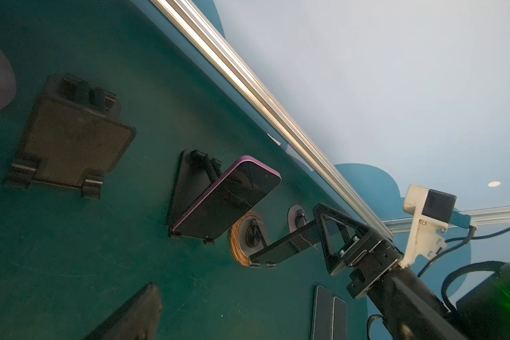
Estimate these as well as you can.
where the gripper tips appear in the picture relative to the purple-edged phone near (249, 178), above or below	below
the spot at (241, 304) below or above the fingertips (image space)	below
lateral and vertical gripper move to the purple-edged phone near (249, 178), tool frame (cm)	left by 2.4, down by 4.5
